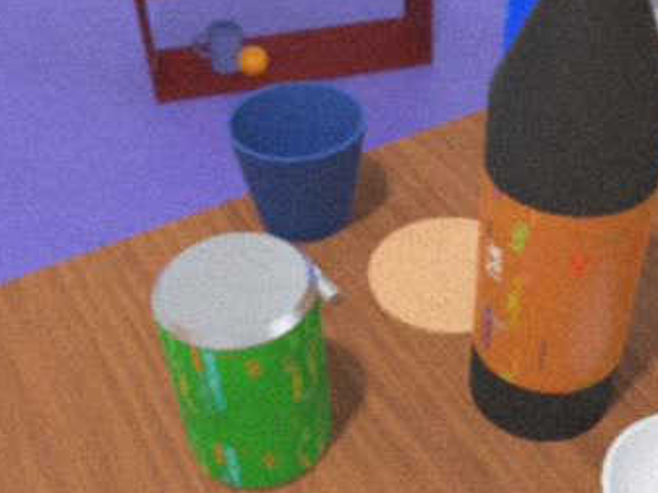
Q1. Need depth of the point at (564, 409) from the camera.
A. 17.4in B. 8.7in
A1. A

Q2. Say the depth of the point at (12, 261).
A. 69.7in B. 45.9in C. 30.2in D. 19.9in
A2. A

Q3. I want to know how far the can at (245, 357) is from the camera.
A. 33.8in B. 22.5in C. 15.0in D. 50.6in
A3. C

Q4. which one is more distant the cup at (296, 130) or the point at (147, 476)
A. the cup at (296, 130) B. the point at (147, 476)
A4. A

Q5. From the can at (245, 357), how far is the point at (539, 386)?
A. 9.6in B. 3.5in C. 5.8in
A5. C

